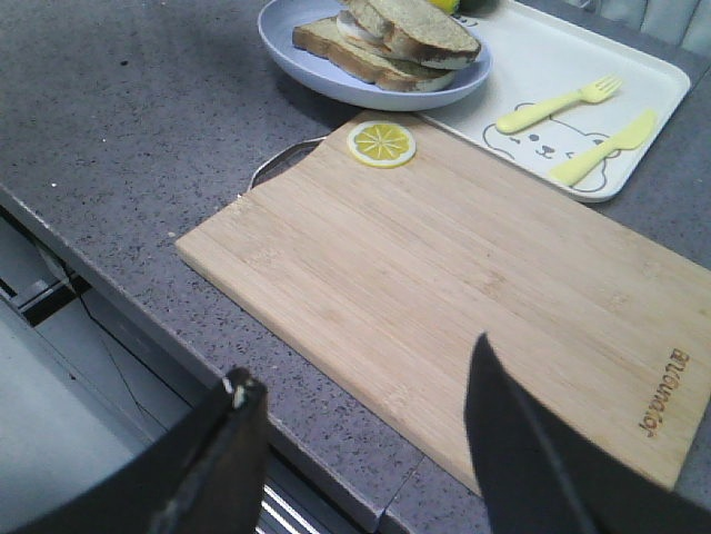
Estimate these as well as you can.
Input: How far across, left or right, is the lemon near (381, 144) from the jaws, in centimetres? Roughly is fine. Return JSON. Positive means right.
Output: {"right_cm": 2}
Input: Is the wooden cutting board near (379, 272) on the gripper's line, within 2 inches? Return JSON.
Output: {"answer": false}
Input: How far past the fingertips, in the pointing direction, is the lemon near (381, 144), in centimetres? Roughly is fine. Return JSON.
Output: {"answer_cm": 36}
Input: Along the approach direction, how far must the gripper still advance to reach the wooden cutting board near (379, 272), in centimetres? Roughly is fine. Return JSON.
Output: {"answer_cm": 25}
